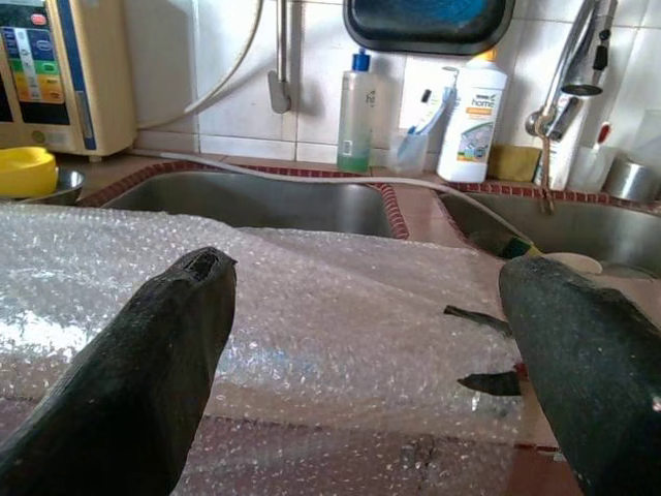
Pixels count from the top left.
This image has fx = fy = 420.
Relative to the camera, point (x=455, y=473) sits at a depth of 311 mm.
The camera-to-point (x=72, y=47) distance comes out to 594 mm.
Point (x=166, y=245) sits 363 mm from the camera.
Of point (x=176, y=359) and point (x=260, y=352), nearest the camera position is point (x=176, y=359).
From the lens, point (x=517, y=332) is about 97 mm away.
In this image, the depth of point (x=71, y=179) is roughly 514 mm.
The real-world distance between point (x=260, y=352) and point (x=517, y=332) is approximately 216 mm.
